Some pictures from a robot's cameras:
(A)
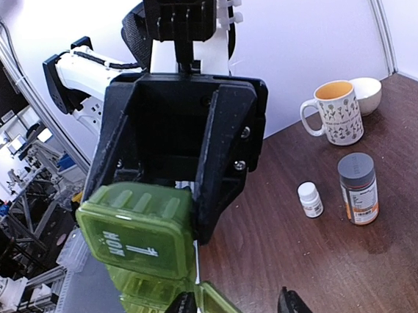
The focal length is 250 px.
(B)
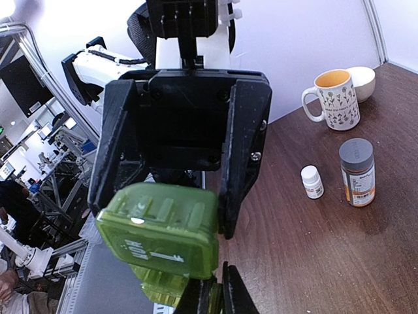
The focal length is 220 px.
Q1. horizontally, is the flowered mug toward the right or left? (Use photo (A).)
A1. right

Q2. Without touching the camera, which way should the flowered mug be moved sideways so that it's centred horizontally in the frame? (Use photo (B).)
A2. left

